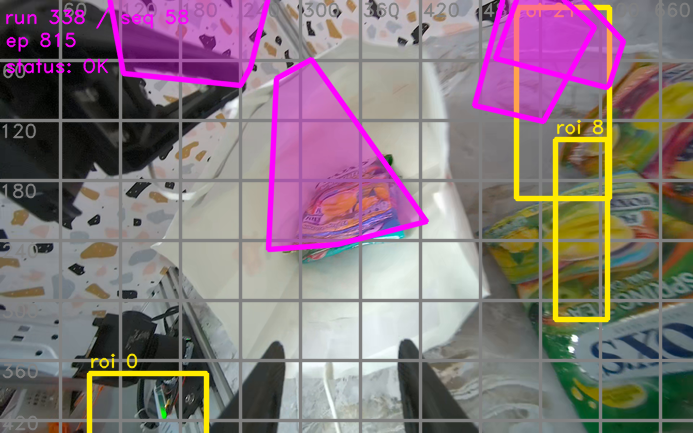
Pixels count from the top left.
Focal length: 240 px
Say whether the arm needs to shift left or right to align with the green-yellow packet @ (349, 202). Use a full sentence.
The green-yellow packet @ (349, 202) is positioned to the gripper's right.
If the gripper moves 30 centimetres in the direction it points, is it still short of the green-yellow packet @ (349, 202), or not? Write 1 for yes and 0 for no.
0
